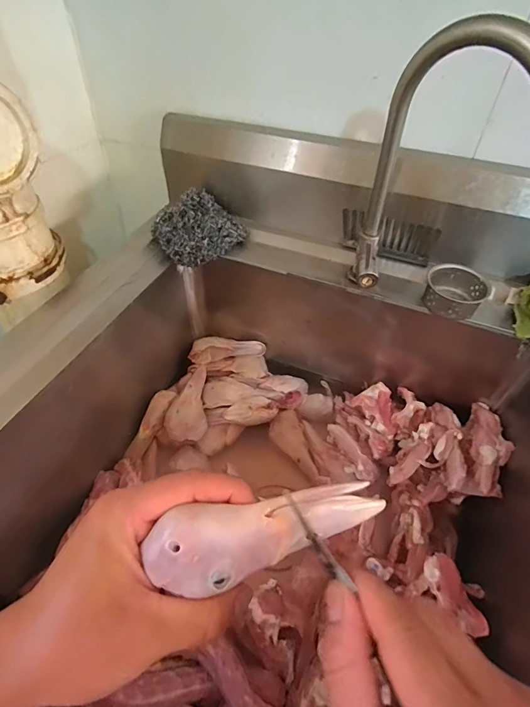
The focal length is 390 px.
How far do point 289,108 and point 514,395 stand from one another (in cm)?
49.9

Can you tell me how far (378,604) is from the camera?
178 millimetres

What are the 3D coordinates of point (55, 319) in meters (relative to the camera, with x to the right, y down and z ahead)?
(-0.250, -0.041, 0.460)

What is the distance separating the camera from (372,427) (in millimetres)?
583

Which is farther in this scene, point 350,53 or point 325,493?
point 350,53

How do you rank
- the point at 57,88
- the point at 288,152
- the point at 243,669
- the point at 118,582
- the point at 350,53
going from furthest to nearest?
the point at 57,88, the point at 288,152, the point at 350,53, the point at 243,669, the point at 118,582

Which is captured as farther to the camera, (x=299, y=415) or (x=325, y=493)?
(x=299, y=415)

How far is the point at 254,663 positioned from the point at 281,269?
1.567 ft

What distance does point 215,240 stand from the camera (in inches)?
22.02

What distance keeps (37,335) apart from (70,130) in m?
0.409

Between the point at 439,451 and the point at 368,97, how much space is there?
456 mm

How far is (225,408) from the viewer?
2.028 ft

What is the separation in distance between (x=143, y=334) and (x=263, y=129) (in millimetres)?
346

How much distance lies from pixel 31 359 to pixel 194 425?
24.8 centimetres

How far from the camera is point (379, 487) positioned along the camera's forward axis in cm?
57.3

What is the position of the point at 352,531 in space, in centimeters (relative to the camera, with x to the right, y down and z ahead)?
(11.6, 23.7, 51.2)

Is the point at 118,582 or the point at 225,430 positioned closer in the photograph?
the point at 118,582

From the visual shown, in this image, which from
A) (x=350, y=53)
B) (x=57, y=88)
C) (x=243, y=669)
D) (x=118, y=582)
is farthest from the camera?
(x=57, y=88)

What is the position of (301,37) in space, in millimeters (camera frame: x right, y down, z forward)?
(46, -395, 482)

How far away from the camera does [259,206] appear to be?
622 millimetres

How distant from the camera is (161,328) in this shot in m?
0.599

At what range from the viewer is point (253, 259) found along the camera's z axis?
0.575 m

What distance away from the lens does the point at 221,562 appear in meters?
0.193
